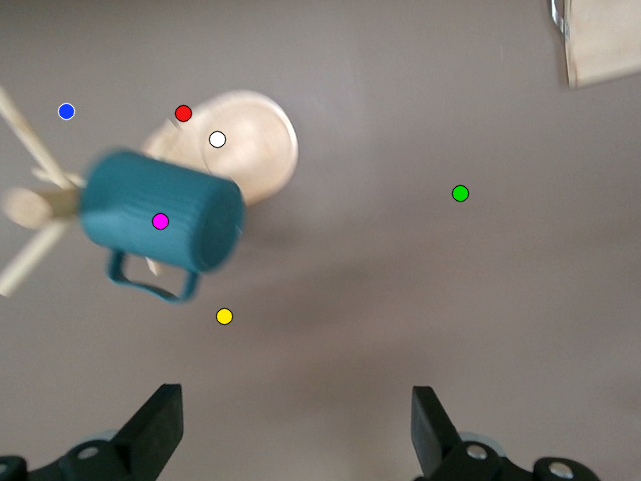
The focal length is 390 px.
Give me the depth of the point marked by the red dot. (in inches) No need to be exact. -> 20in
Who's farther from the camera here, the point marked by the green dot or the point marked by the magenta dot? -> the point marked by the green dot
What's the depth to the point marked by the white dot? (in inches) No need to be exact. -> 20in
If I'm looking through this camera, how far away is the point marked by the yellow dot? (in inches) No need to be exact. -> 23in
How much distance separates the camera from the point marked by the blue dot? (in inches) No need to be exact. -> 20in
